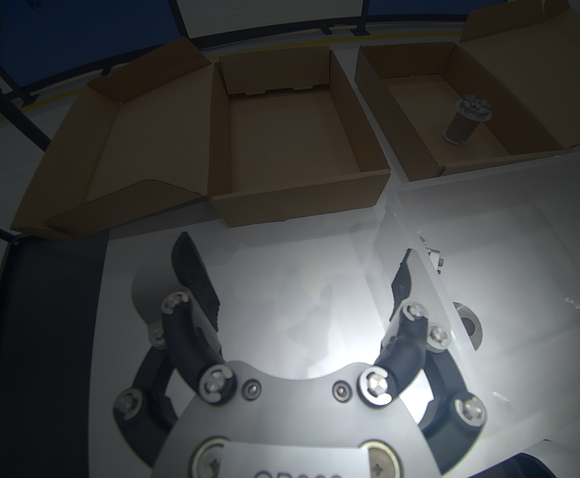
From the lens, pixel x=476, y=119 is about 0.30 m away.
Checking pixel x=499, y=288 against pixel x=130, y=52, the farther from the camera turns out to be pixel x=130, y=52.
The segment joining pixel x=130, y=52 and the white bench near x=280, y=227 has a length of 0.96 m.
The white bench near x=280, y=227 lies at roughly 0.30 m from the camera.
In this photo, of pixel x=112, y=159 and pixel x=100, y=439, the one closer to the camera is pixel x=100, y=439.
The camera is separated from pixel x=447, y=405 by 0.06 m.
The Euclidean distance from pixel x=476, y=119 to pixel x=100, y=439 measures 0.62 m.
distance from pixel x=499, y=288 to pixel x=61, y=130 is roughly 0.64 m
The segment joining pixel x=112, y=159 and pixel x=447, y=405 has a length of 0.45 m.
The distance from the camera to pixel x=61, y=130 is 0.30 m.
